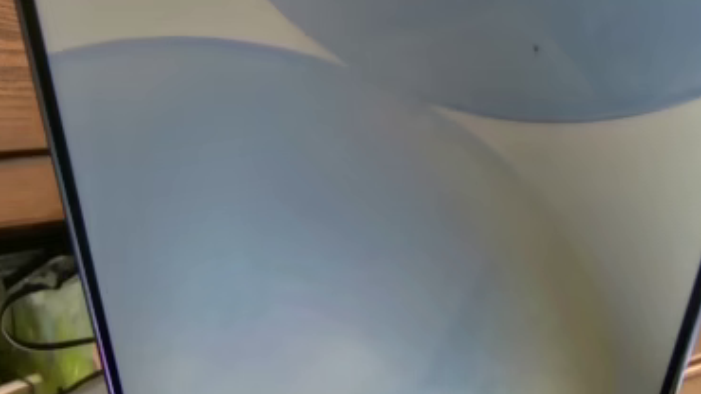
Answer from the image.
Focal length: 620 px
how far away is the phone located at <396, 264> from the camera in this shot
7.2 cm.
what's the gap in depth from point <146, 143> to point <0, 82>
19.8 cm.
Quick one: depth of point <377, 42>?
6.3 cm.
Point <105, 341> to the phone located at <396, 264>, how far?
3.9 cm.
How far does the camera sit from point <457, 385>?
7.8 cm.
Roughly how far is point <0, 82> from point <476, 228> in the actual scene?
25.9 cm.
